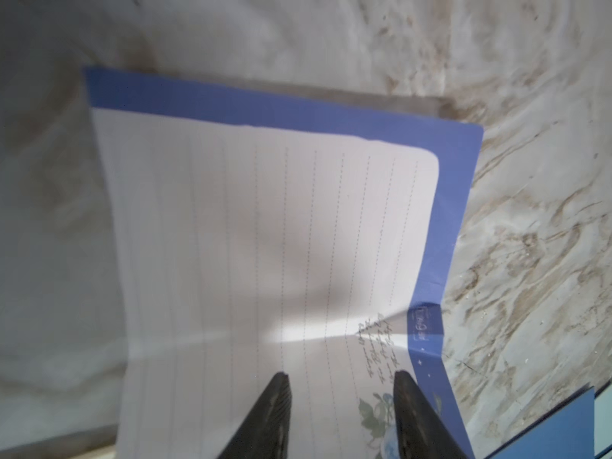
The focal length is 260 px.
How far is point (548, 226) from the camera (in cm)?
14.0
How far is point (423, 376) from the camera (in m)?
0.118
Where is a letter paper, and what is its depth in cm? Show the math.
Pixel: (258, 238)
Edges: (119, 264), (450, 264)
Size in pixels = 450 - 119 = 331 px
Actual size ≈ 12.7 cm
Distance = focal length * actual size / size in pixels = 260 * 12.7 / 331 = 10.0 cm
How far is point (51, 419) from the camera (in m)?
0.085
